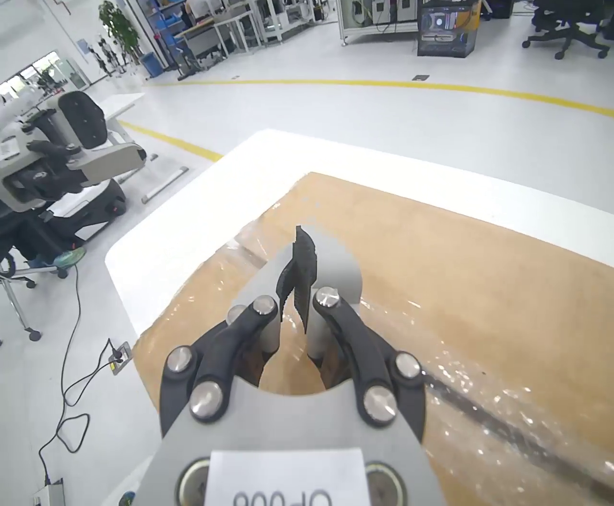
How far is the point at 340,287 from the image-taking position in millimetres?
97

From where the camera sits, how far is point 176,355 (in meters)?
0.068

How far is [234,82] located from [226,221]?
11.420 ft

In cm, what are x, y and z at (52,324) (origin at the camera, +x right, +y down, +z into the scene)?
(-157.7, 50.9, 136.2)

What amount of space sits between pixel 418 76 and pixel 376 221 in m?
2.371

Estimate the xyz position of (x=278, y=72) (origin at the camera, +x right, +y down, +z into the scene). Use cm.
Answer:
(-26.3, -222.5, 287.1)

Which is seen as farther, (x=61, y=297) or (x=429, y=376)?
(x=61, y=297)

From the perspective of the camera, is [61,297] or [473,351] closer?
[473,351]

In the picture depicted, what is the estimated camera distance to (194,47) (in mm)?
3815

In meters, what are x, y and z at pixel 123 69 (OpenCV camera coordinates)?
(-3.634, -3.653, 4.453)

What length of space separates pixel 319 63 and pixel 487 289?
334.0 centimetres

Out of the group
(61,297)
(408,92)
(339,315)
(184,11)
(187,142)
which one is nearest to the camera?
(339,315)

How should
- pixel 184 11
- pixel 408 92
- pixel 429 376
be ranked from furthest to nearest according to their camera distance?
pixel 184 11 → pixel 408 92 → pixel 429 376

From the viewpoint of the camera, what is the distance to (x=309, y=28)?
12.656 feet

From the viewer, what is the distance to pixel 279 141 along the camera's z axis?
64.9 cm

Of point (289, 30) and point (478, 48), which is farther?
point (289, 30)

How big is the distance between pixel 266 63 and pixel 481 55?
2686 mm

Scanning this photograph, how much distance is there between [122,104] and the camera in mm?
1428

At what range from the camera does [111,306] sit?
51.12 inches

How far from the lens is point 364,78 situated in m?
2.087

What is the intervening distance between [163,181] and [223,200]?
1739mm

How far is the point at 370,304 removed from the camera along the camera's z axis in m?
0.145

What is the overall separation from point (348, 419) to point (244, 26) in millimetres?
5406
